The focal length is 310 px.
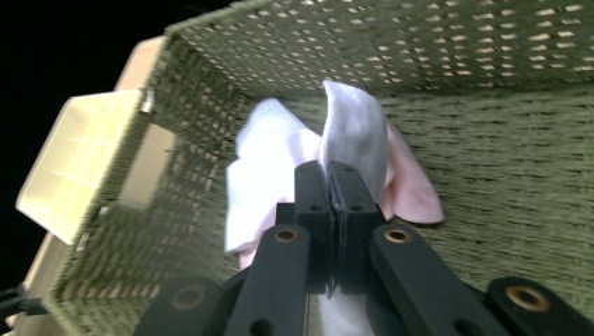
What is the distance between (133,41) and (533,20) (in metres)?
1.56

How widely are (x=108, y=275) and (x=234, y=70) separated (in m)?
0.23

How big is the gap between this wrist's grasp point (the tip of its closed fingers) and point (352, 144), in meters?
0.04

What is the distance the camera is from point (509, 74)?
0.21m

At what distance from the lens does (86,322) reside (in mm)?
216

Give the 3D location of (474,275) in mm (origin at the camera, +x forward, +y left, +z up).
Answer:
(189, -112, -67)

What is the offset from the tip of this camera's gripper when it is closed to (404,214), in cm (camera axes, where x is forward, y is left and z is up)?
(10.0, -6.7, -2.5)

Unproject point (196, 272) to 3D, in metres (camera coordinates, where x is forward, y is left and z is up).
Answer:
(0.314, 0.102, -0.108)

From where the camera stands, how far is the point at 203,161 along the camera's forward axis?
0.34 meters

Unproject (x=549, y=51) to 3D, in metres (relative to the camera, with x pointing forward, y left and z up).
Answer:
(0.183, -0.155, 0.071)

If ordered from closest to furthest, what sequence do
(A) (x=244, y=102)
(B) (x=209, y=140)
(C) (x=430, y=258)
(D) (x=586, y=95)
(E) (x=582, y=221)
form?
1. (C) (x=430, y=258)
2. (E) (x=582, y=221)
3. (D) (x=586, y=95)
4. (B) (x=209, y=140)
5. (A) (x=244, y=102)

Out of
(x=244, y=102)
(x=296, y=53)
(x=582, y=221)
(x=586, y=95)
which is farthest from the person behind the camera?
(x=244, y=102)

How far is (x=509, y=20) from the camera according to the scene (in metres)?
0.17

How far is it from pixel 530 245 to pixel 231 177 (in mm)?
235

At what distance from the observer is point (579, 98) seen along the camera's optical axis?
0.19 m

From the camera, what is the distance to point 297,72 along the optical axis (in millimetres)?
292

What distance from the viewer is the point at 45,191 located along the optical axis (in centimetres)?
50.0

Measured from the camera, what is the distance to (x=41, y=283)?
50.4 cm

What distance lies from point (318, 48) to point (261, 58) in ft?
0.21

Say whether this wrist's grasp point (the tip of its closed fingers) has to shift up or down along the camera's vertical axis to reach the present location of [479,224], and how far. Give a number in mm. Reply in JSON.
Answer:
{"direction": "down", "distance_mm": 29}

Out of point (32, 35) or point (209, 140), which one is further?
point (32, 35)

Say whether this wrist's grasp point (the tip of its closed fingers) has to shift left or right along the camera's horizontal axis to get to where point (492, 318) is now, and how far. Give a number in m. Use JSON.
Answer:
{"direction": "right", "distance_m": 0.022}

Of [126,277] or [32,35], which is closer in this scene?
[126,277]

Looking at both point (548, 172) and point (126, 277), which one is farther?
point (126, 277)

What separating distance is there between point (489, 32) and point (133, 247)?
12.89 inches

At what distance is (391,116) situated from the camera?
25.8 cm

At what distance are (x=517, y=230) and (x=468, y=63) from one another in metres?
0.12
